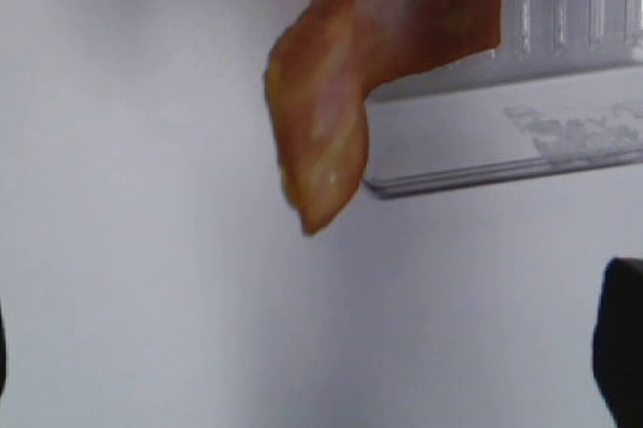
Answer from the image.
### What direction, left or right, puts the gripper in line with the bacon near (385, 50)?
right

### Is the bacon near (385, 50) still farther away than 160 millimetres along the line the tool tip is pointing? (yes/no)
no

